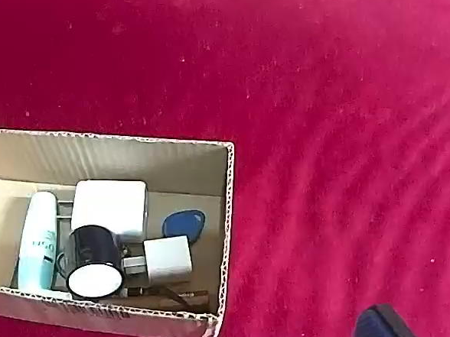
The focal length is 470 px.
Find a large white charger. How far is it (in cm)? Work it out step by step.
Location: (109, 206)
Edge pixels: (73, 208), (146, 212)
Size in the image = √((146 − 73)² + (212 − 208)²) = 73 px
True size ≈ 5.1 cm
Depth = focal length × true size ÷ size in the image = 470 × 5.1 ÷ 73 = 32.8 cm
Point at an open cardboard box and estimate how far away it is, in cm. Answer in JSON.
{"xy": [66, 315], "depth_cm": 27.4}
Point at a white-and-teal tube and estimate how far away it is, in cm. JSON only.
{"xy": [37, 243], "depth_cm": 31.4}
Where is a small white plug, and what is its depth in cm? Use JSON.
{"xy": [167, 256], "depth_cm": 29.7}
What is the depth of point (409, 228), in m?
0.322
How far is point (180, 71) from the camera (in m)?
0.417
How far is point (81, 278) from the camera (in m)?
0.283
